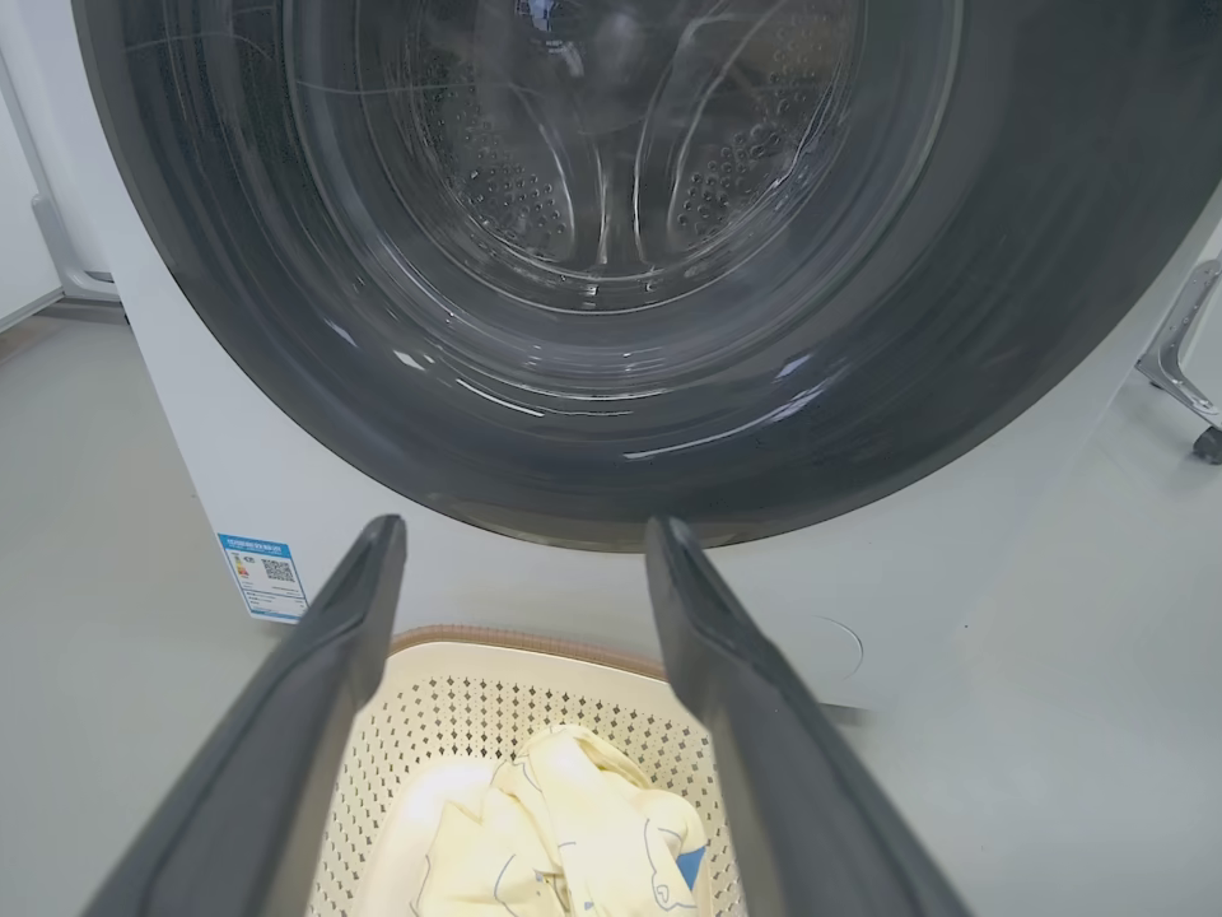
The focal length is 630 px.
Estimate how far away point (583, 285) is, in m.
0.385
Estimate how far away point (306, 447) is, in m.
0.439
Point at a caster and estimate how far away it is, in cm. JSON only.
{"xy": [1220, 443], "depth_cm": 82.0}
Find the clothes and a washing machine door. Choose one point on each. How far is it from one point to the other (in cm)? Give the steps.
Clothes: at (550, 828), depth ≈ 36.6 cm
Washing machine door: at (220, 320), depth ≈ 35.3 cm
Gap across the image ≈ 34.9 cm
Depth gap = 36.6 - 35.3 = 1.3 cm
Distance = √(gap across the image² + depth gap²) = √(34.9² + 1.3²) = 34.9 cm
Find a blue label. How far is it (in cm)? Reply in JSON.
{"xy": [266, 575], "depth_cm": 54.0}
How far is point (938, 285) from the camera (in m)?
0.280
